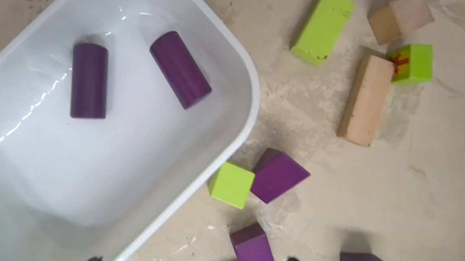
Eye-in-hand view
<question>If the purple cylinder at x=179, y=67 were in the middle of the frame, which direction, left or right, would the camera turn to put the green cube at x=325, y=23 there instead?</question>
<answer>right</answer>
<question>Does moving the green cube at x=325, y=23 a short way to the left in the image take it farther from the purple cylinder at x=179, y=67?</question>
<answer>no</answer>
